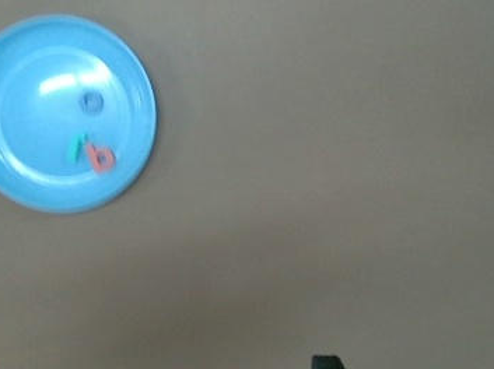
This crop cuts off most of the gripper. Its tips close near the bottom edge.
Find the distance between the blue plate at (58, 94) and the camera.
approximately 568 millimeters
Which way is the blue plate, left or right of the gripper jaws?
left
